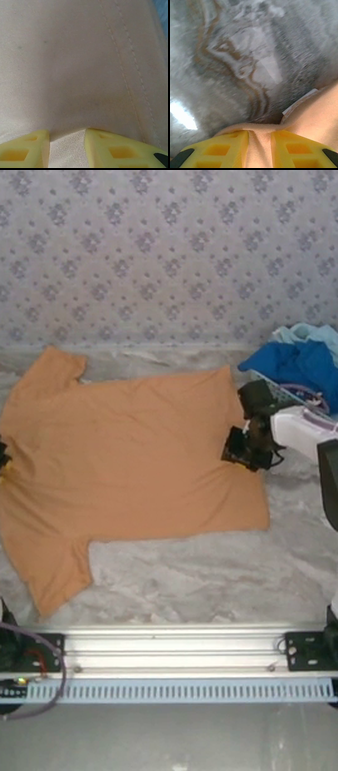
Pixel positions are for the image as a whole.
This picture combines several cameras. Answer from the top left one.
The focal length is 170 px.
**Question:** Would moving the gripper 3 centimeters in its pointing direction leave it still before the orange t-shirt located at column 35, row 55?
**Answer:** nope

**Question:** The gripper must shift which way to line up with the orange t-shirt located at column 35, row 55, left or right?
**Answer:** Left, as far as I can tell.

